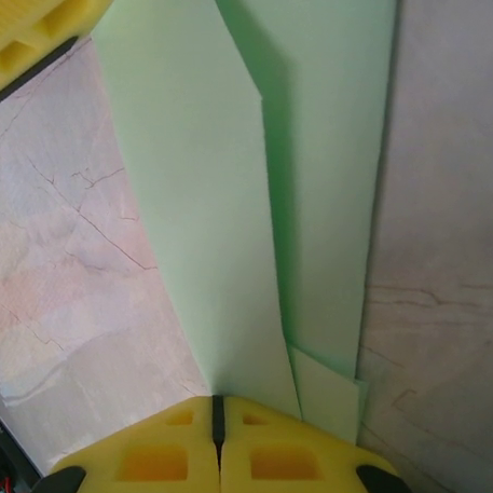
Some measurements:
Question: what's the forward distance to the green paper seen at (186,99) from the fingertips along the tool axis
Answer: 0.8 centimeters

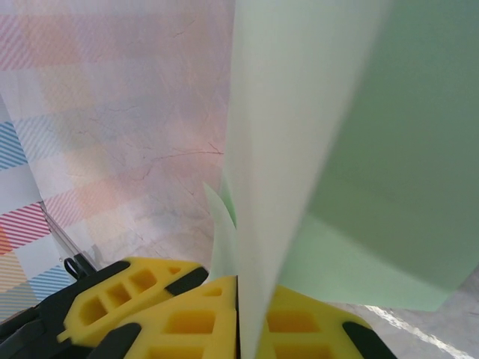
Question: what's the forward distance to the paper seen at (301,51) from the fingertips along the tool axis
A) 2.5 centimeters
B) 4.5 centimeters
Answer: A) 2.5 centimeters

